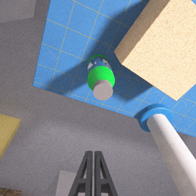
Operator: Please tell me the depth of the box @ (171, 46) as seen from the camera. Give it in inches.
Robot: about 9.0 inches
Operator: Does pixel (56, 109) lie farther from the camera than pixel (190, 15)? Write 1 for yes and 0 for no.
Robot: 1
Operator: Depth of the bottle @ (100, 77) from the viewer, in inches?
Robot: about 9.0 inches
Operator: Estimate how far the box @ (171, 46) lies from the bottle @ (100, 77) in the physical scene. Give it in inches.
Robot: about 4.8 inches
